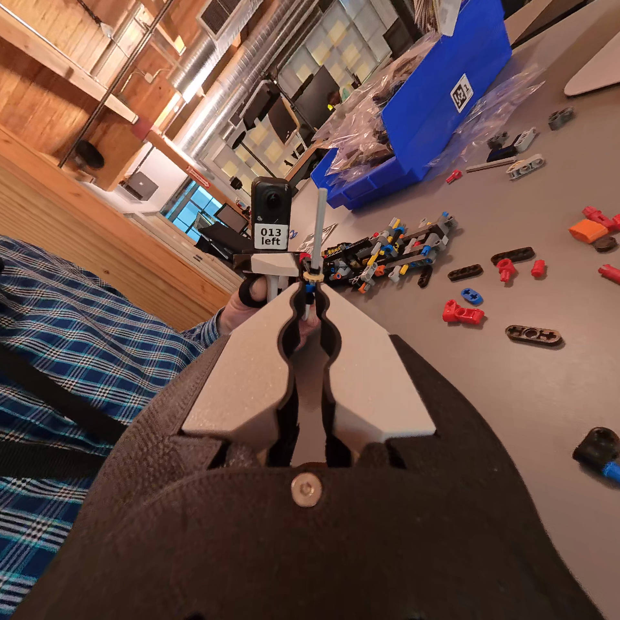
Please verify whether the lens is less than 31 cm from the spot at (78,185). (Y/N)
N
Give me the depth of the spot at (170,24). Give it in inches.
135.8 in
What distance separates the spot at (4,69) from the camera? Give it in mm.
2492 mm
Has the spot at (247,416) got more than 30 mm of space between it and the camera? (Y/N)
Y
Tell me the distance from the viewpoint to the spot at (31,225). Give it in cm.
53.6 cm
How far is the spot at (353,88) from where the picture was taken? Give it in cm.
440.1 cm
